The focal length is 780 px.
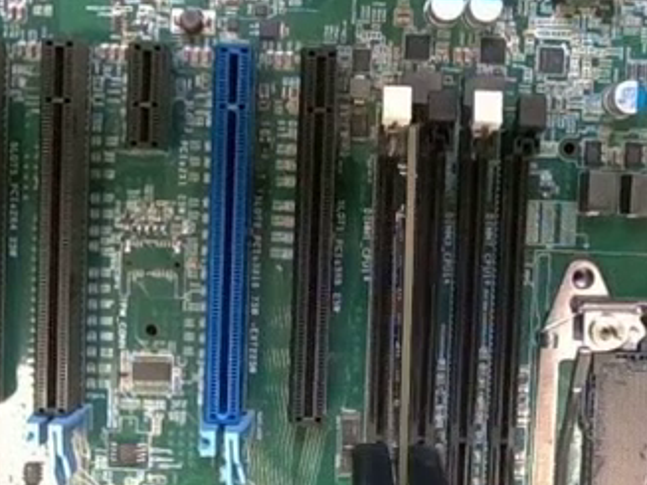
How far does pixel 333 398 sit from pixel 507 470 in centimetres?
4.7

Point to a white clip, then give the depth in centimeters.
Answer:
(396,103), 17.5 centimeters

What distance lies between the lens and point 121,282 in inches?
7.69

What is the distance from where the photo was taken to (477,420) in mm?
195

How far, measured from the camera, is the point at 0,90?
190mm

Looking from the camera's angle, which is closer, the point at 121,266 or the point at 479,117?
the point at 479,117

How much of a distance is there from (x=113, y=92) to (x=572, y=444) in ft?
0.475

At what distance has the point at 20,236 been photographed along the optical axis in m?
0.194

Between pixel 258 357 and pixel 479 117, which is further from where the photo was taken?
pixel 258 357

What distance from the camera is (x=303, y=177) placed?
0.625 ft

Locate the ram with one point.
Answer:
(406, 321)

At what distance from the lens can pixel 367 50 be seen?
19.1cm

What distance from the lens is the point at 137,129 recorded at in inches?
7.33

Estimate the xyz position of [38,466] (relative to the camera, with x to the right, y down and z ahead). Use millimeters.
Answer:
(-72, 56, 197)

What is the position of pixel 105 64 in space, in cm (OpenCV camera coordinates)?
(-5.4, -4.4, 19.2)

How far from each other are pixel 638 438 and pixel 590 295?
3.8 cm

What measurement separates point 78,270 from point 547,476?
128 mm

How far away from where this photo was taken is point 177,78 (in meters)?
0.193
